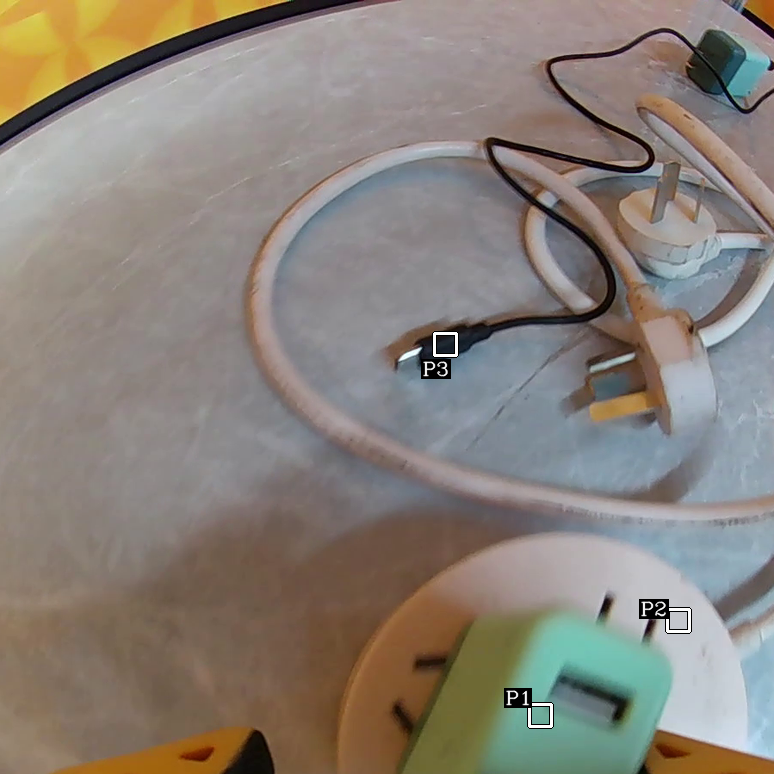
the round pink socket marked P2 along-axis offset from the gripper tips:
3 cm
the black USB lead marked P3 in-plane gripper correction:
2 cm to the right; 4 cm up
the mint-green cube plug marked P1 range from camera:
7 cm
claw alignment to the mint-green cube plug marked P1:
2 cm to the right; 2 cm up
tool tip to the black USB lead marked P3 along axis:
10 cm
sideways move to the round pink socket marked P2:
7 cm to the right
